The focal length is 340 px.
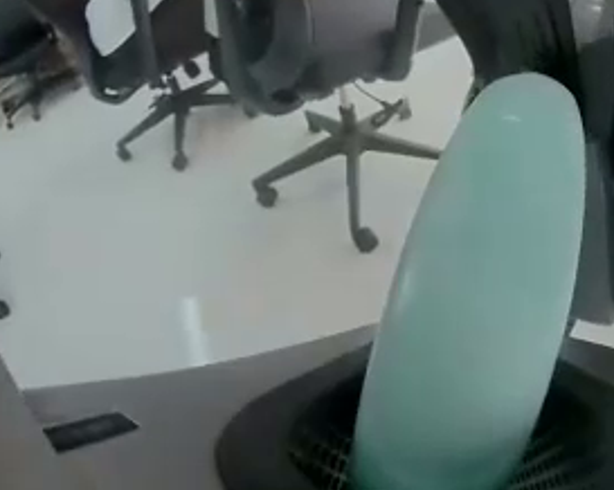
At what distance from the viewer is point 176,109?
1.93 meters

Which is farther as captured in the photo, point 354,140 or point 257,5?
point 354,140

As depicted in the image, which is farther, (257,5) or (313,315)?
(313,315)

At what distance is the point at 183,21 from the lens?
1.43m

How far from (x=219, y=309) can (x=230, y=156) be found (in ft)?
2.71

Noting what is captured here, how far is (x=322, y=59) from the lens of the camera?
2.615 feet

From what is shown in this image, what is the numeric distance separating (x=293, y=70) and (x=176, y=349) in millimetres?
986

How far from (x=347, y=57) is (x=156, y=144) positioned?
155.2 centimetres

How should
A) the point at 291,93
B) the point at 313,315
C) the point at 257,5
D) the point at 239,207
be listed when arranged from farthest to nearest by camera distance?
the point at 239,207 > the point at 313,315 > the point at 291,93 > the point at 257,5

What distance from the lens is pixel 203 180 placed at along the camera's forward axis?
1.72 m

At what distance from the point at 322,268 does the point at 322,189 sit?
1.255 feet

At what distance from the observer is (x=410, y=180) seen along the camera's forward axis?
143.2 centimetres

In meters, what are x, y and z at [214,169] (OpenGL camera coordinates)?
(-0.464, 0.351, -1.749)

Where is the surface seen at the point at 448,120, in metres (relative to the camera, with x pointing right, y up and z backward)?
(0.731, 0.657, -1.628)

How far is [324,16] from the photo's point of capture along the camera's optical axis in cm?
75.1

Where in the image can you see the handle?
(475, 273)

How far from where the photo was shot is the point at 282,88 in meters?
0.85

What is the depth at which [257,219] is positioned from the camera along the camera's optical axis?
1.49m
